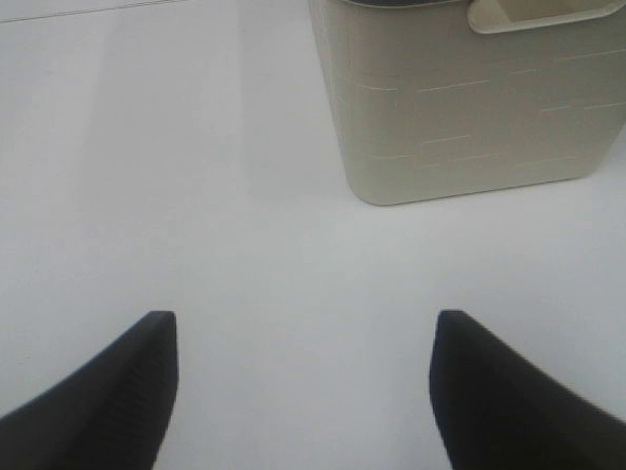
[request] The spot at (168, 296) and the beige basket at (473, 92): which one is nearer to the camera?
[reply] Going with the beige basket at (473, 92).
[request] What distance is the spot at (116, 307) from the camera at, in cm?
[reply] Looks like 40.9 centimeters.
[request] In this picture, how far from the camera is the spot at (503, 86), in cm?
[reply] Close to 33.7 centimeters.
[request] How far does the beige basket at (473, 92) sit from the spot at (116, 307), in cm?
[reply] Straight line: 30.1 centimeters.
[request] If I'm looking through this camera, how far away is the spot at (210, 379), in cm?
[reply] Looks like 37.2 centimeters.
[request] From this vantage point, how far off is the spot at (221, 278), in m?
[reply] Roughly 0.419 meters from the viewpoint.
